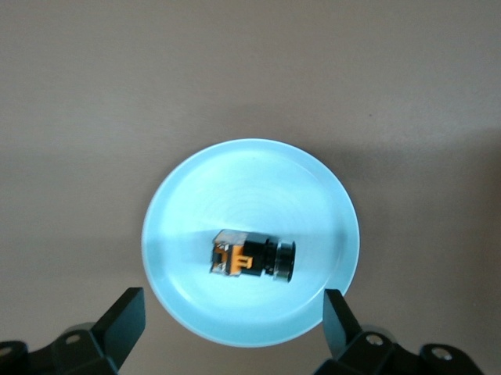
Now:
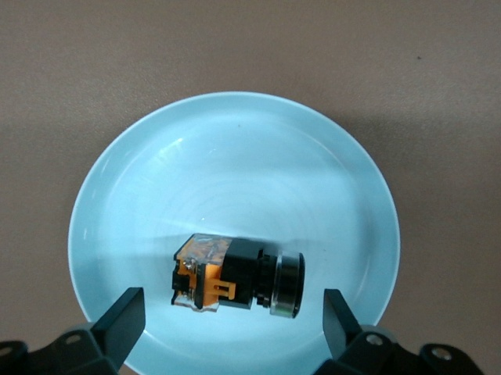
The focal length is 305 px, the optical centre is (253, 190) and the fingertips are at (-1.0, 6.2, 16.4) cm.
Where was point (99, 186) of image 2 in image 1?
[163, 197]
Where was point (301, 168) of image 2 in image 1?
[295, 186]
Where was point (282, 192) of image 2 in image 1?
[282, 202]
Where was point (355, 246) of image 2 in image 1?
[331, 239]
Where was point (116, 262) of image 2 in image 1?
[171, 247]
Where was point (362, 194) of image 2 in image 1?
[335, 205]
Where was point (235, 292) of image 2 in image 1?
[251, 263]
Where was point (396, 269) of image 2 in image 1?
[357, 255]
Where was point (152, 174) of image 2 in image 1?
[197, 189]
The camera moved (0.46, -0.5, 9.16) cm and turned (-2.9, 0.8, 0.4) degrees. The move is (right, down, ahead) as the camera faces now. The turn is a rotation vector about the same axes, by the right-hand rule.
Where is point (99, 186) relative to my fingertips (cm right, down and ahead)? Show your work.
In image 1: (163, 197)
Lens distortion: small
With the camera's turn undone = (163, 197) rotated by (2.9, -0.8, -0.4) degrees = (158, 182)
Disparity in x = 158 - 99 = 59 px
Pixels from centre = 158 - 253 = -95 px
Depth = (focal length · move right - pixels from centre · move ahead) / disparity = (305 · 0.46 - (-95) · 9.16) / 59 = (140.3 - (-870.2)) / 59 = 1010.5 / 59 = 17.1 cm
Right of the camera = (x - centre x) · depth / focal length = (99 - 253) · 17.1 / 305 = -8.6 cm
Down from the camera = (y - centre y) · depth / focal length = (186 - 190) · 17.1 / 305 = -0.2 cm
Offset = (right, down, depth) - fingertips = (-8.6, -0.2, 17.1) - (-1.0, 6.2, 16.4) = (-7.6, -6.4, 0.7) cm
Between the fingers? no
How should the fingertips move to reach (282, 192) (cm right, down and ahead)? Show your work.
In image 1: (282, 202)
Lens distortion: small
With the camera's turn undone = (282, 202) rotated by (2.9, -0.8, -0.4) degrees = (278, 186)
Disparity in y = 186 - 192 = -6 px, too small to triangulate
Depth by eye ≈ 17.7 cm
Right of the camera = (x - centre x) · depth / focal length = (282 - 253) · 17.7 / 305 = 1.7 cm
Down from the camera = (y - centre y) · depth / focal length = (192 - 190) · 17.7 / 305 = 0.1 cm
Offset = (right, down, depth) - fingertips = (1.7, 0.1, 17.7) - (-1.0, 6.2, 16.4) = (2.7, -6.1, 1.3) cm
Between the fingers? no
